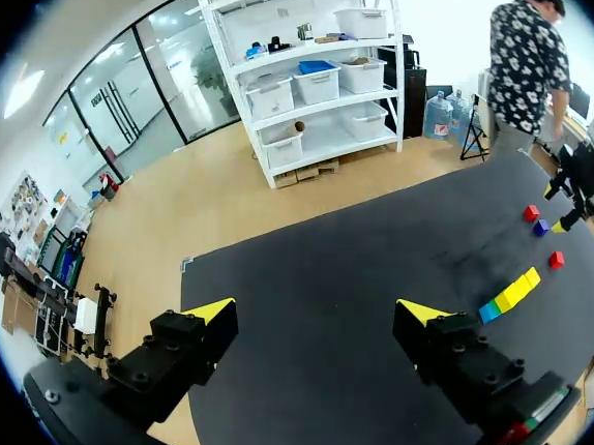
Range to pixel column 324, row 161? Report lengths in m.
1.67 m.
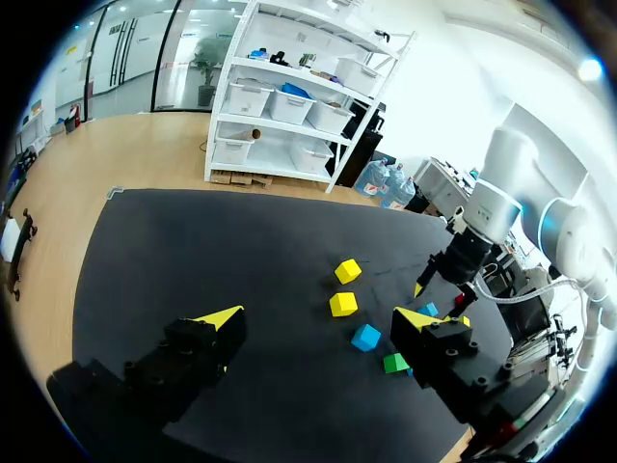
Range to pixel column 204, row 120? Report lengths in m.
2.00 m.
